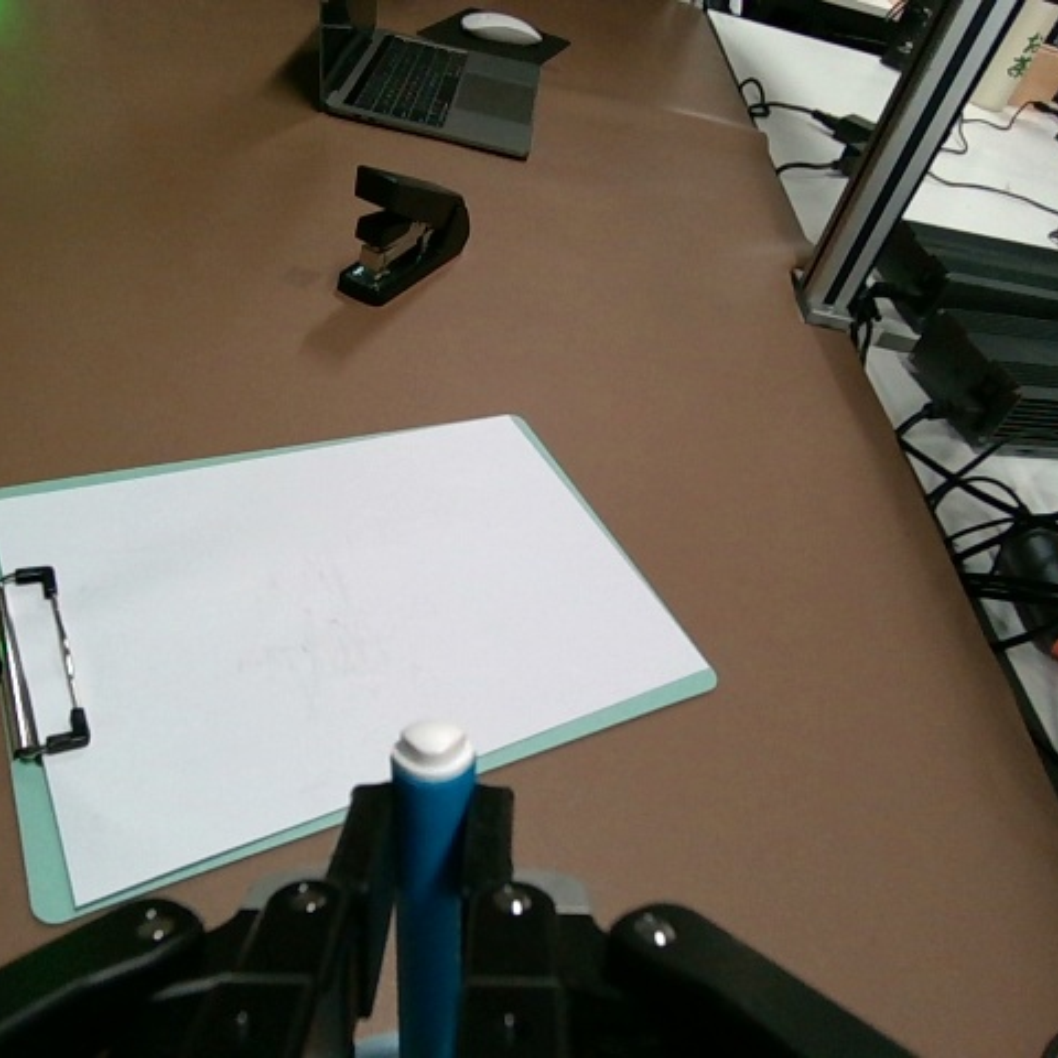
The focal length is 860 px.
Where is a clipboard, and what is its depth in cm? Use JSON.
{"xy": [435, 472], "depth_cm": 49.4}
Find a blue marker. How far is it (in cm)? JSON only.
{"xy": [435, 761], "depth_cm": 14.5}
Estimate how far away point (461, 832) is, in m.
0.15
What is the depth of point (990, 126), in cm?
147.3
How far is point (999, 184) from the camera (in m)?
1.22
